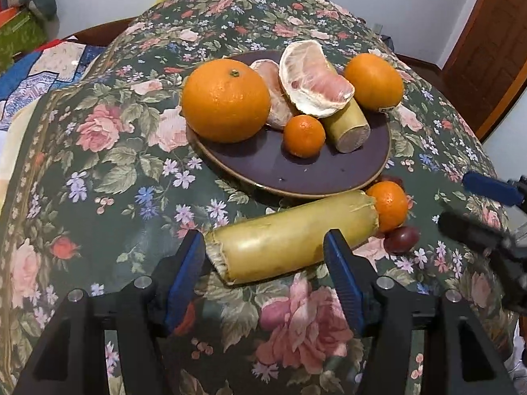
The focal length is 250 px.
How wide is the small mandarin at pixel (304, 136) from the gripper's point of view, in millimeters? 34
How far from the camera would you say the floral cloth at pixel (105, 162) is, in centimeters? 16.3
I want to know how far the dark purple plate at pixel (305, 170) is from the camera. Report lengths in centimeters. 19.3
